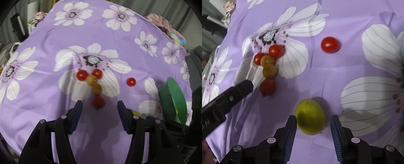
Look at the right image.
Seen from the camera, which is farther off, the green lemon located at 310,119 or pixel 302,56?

Pixel 302,56

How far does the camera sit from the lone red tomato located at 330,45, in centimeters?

17 cm

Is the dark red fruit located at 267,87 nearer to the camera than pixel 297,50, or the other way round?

The dark red fruit located at 267,87

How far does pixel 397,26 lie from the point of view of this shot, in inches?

5 in

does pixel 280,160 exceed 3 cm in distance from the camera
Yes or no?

Yes

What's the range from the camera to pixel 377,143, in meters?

0.09 m

